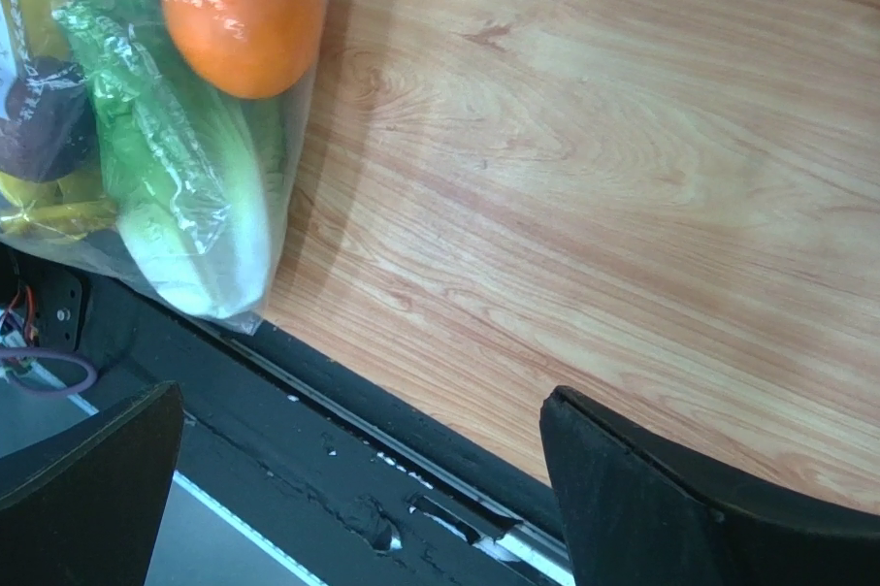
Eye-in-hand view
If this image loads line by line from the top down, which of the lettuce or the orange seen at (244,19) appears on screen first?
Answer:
the orange
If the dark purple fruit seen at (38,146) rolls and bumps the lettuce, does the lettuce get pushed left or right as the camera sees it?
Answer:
right
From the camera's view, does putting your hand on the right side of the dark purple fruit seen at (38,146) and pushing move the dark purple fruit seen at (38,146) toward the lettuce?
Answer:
no
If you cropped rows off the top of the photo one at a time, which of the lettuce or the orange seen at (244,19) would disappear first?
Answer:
the orange
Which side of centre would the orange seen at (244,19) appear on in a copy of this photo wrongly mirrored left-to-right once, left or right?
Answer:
right
